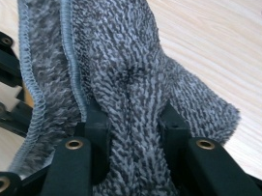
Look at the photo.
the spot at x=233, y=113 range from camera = 12.5 centimetres
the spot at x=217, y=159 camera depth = 6.7 centimetres
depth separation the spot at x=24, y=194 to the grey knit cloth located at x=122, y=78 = 2.5 centimetres
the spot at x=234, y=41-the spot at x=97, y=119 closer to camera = the spot at x=97, y=119
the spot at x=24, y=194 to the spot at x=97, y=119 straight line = 3.4 centimetres
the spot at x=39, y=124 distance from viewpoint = 10.1 centimetres
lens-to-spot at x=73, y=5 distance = 8.9 centimetres
